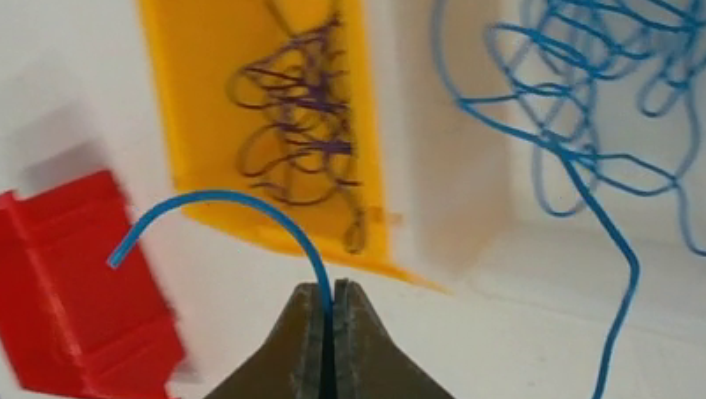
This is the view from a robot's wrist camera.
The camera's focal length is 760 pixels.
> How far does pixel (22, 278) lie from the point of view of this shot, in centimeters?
56.7
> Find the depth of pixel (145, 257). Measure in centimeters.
52.8
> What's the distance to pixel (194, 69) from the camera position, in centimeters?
33.4
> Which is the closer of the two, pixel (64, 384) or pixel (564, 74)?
pixel (564, 74)
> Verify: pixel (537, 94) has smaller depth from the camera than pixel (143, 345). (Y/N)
Y
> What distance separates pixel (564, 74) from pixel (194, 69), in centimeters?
15.7
